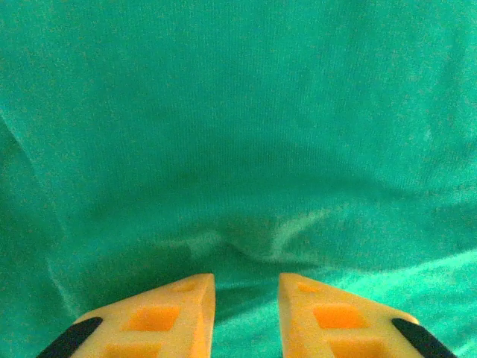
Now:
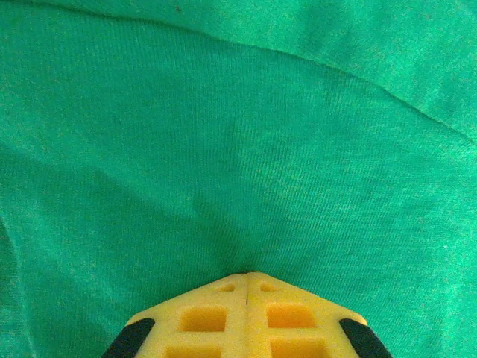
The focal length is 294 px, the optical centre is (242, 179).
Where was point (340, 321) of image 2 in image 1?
on the gripper
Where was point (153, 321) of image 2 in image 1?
on the gripper
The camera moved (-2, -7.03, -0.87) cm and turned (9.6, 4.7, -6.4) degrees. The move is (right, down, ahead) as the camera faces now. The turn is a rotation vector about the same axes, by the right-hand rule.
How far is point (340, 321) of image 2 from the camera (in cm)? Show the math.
Match in image 1: it moves with the camera, so can't triangulate
Depth by eye: about 6.2 cm
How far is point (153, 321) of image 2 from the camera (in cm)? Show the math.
Match in image 1: it moves with the camera, so can't triangulate
Depth by eye: about 6.2 cm
